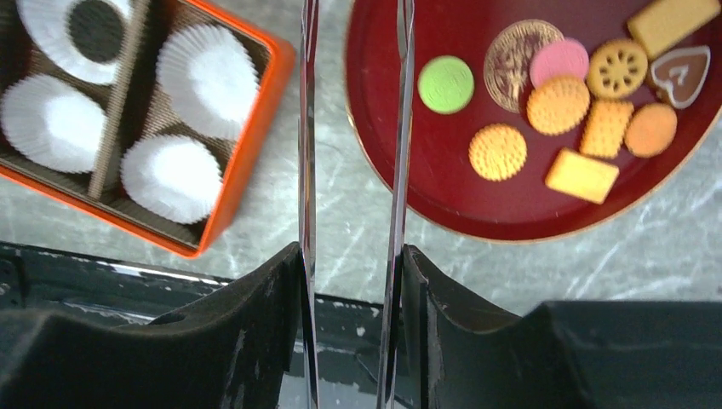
Question: If the image were mirrored left to right before planning, on which side, left or right, would the red plate near (x=510, y=210) appear?
Answer: Left

Question: If a strip of tape covers one side edge of the picture far enough to hide the pink cookie near (x=560, y=59) but not the green cookie near (x=444, y=77), which edge is it on: right or left?
Answer: Right

Question: Which vertical edge of the frame is the closest one to the pink cookie near (x=560, y=59), left or right?
Answer: Right

